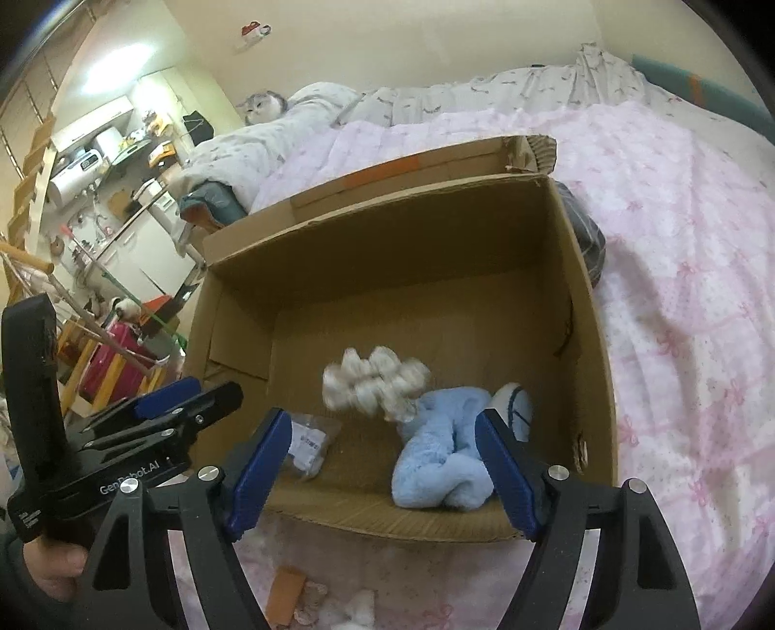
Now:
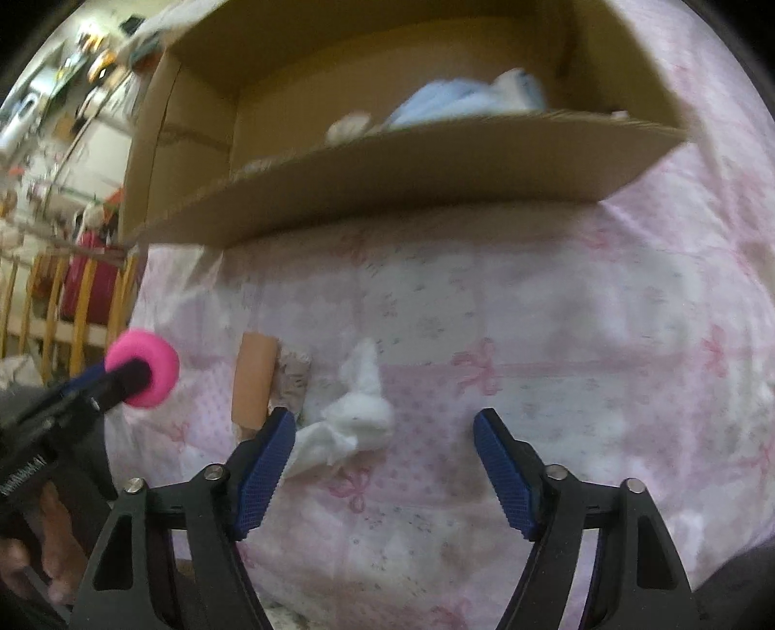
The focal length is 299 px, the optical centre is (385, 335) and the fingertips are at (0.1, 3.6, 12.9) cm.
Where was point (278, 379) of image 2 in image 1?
[303, 599]
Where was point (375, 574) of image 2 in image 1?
out of view
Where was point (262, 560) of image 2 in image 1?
out of view
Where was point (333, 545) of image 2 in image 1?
out of view
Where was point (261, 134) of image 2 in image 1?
[295, 370]
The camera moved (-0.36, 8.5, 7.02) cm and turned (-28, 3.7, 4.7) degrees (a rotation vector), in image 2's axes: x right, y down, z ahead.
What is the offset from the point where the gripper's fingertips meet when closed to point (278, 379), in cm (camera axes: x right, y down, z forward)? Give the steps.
In image 1: (303, 599)
Lens distortion: too large to triangulate
Estimated depth ~ 15.0 cm
Right of the camera ~ -5.7 cm
Down from the camera ~ 2.3 cm
Offset = (right, down, depth) - fingertips = (-5.7, 2.3, 15.0) - (0.1, 3.6, 12.9) = (-5.8, -1.3, 2.1) cm
Would closing now pinch that exact spot? no
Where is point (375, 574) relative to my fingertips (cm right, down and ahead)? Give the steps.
In image 1: out of view, so can't triangulate
Estimated depth ~ 11.5 cm
Right of the camera ~ -0.5 cm
Down from the camera ~ 12.0 cm
Offset = (right, down, depth) - fingertips = (-0.5, 12.0, 11.5) - (0.1, 3.6, 12.9) = (-0.6, 8.4, -1.4) cm
Would closing now pinch that exact spot? no
